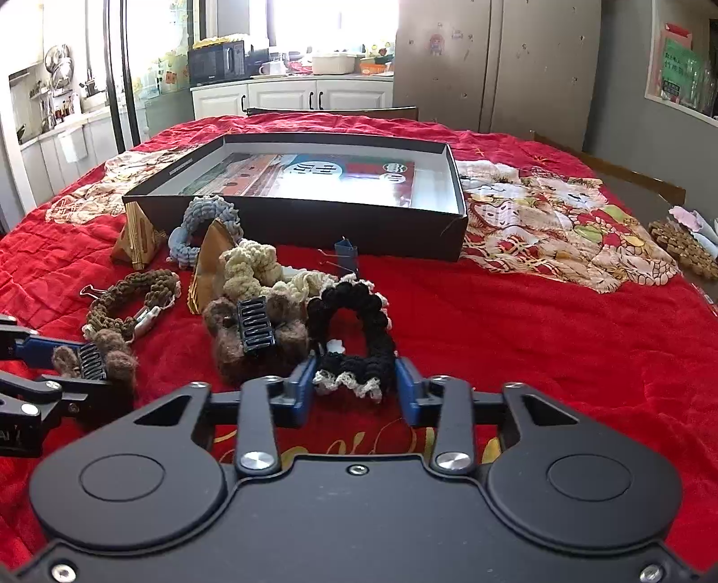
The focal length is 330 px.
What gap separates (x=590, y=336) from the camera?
187 mm

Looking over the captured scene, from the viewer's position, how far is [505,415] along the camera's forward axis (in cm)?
7.8

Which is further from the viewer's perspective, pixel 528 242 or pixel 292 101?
pixel 292 101

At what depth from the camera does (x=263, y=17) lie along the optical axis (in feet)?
5.74

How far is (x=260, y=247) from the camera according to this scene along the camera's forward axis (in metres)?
0.20

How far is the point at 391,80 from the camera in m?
1.55

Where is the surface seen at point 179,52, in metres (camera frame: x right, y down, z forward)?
(-1.232, -1.596, 1.661)

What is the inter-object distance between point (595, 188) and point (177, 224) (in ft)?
1.79

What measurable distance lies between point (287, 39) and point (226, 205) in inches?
93.11

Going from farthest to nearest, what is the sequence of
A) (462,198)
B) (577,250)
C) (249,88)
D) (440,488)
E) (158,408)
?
(249,88), (577,250), (462,198), (158,408), (440,488)

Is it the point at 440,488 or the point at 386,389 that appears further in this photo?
the point at 386,389

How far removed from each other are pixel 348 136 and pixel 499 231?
0.775 feet

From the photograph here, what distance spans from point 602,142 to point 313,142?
1401 millimetres

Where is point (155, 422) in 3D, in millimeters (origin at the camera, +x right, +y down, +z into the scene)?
(-51, 35, 68)

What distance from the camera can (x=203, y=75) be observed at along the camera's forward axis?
172.5 centimetres

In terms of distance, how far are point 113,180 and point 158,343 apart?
0.42m

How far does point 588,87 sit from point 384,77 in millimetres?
1054

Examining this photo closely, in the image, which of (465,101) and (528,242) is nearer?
(528,242)

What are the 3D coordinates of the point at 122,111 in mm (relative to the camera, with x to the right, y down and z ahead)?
(-1379, -1006, 1414)

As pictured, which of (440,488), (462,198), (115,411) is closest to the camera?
(440,488)

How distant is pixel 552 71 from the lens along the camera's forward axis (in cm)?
103.6

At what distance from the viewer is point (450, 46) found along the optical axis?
110.2cm

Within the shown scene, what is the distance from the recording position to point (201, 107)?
1.84m
